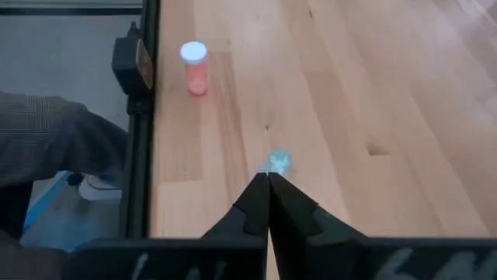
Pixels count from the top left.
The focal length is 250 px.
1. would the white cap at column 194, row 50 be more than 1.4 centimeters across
Yes
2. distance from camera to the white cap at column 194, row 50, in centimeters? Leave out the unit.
25.9
